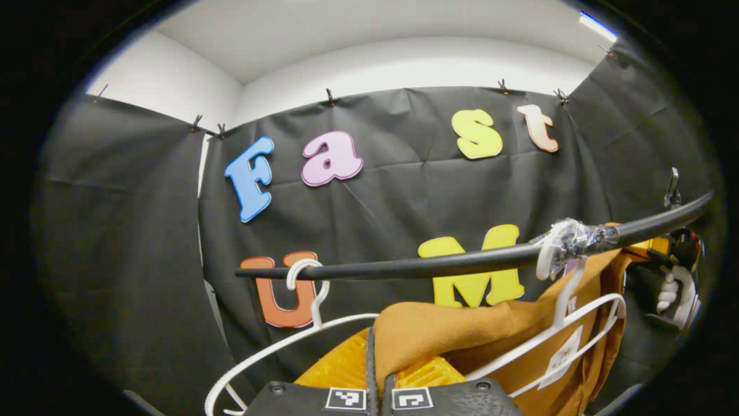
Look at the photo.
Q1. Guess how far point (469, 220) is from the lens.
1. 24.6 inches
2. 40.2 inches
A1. 1

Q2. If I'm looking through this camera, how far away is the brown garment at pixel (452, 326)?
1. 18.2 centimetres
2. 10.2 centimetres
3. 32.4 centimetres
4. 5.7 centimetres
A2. 2

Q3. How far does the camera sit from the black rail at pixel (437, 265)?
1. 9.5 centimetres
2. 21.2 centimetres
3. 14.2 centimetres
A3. 3

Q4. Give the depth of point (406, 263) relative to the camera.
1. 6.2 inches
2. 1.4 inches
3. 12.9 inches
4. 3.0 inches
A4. 1

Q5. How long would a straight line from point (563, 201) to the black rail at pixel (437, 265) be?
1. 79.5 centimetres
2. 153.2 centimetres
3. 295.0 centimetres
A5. 1

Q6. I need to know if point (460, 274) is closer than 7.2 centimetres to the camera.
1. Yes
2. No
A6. 2

